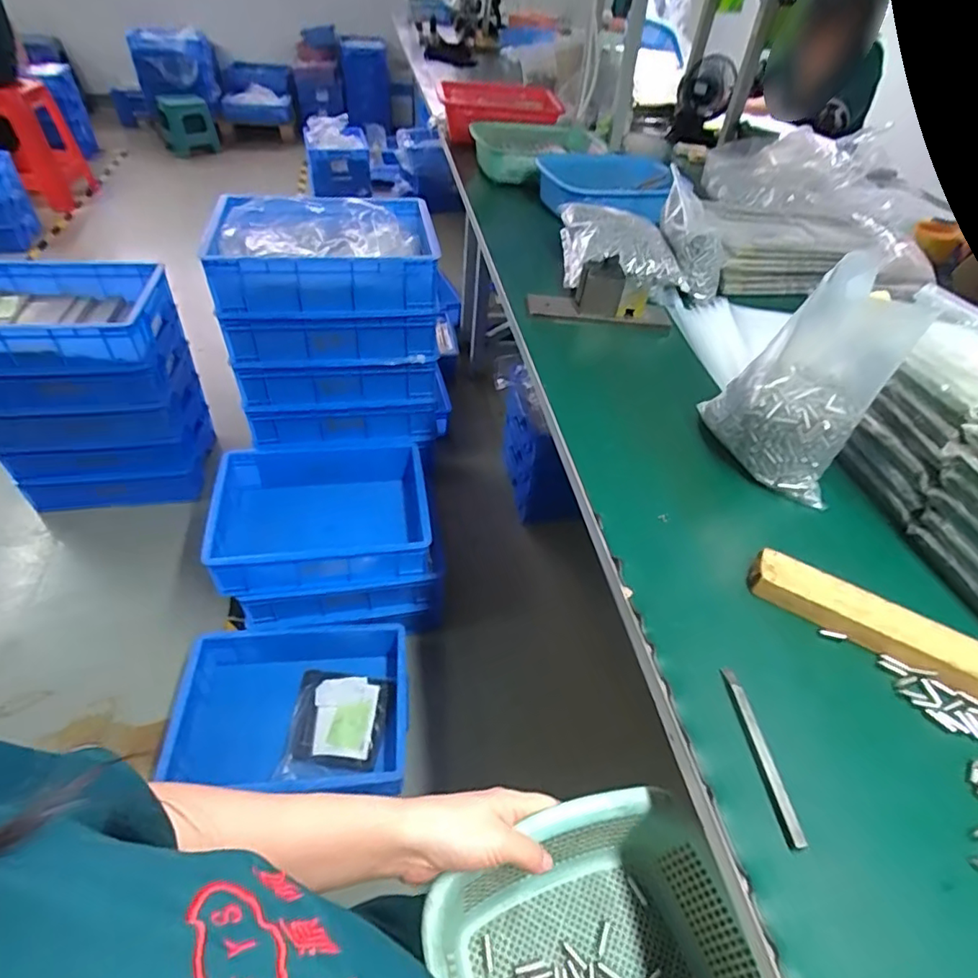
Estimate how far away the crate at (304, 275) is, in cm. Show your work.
Endpoints: (201, 253), (440, 253)
Real span ≈ 45.1 cm
Span in pixels = 440 - 201 = 239 px
Focal length ≈ 570 px
Distance = focal length × real span / span in pixels = 570 × 45.1 / 239 = 107.6 cm
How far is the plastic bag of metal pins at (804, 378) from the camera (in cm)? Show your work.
Endpoints: (928, 299), (753, 478)
Real span ≈ 24.6 cm
Span in pixels = √((928 - 753)² + (478 - 299)²) = 250 px
Distance = focal length × real span / span in pixels = 570 × 24.6 / 250 = 56.1 cm
